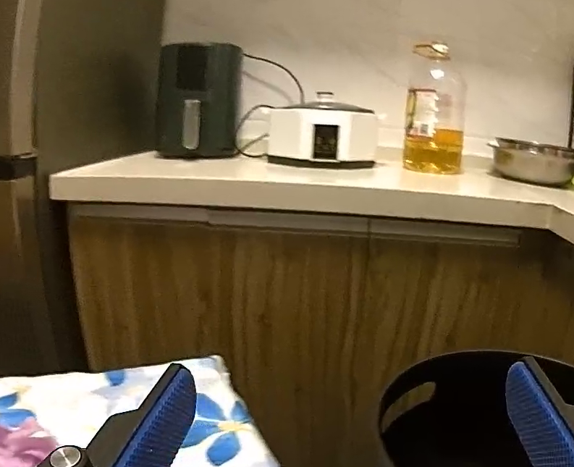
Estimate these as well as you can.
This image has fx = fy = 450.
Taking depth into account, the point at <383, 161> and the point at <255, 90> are 43 centimeters apart.
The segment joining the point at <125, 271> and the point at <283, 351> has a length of 36 centimeters.
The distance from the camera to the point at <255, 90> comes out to 125 centimeters.
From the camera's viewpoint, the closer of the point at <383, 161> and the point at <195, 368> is the point at <195, 368>.
